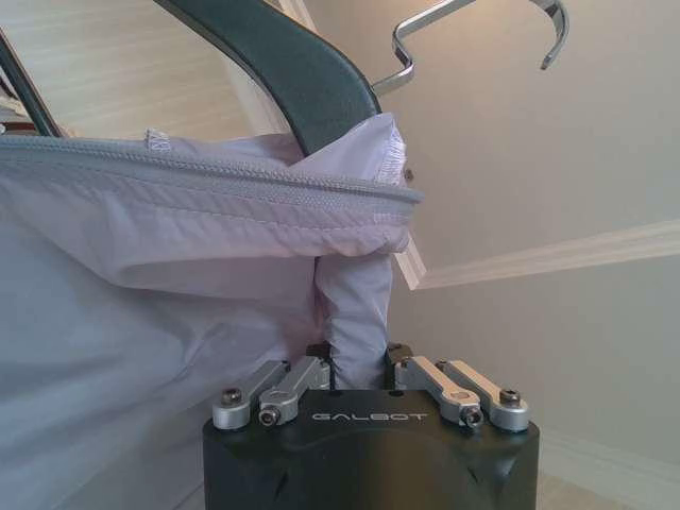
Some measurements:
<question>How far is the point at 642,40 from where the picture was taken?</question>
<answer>Estimated at 1.40 meters.</answer>
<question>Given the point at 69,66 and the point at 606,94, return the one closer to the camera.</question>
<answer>Pretty sure it's the point at 606,94.</answer>
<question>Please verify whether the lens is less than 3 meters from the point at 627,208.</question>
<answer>Yep</answer>
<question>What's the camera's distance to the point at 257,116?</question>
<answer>The camera is 3.79 meters from the point at 257,116.</answer>
